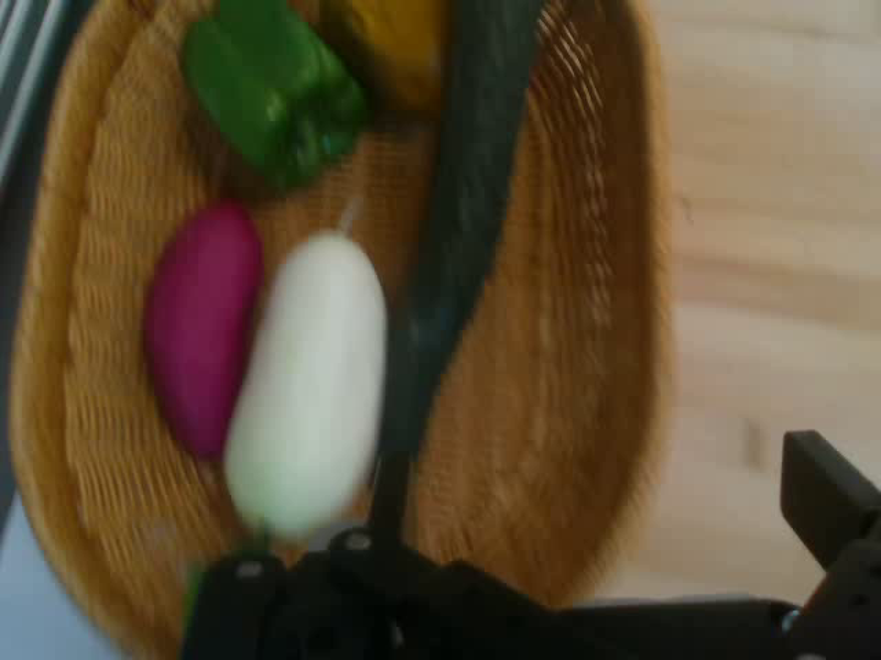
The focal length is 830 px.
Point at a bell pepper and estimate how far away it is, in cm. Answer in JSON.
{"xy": [285, 102], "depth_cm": 35.8}
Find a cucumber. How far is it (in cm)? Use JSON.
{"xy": [493, 30], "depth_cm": 33.5}
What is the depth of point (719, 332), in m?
0.381
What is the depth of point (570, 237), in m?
0.391
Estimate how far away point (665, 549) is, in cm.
36.2
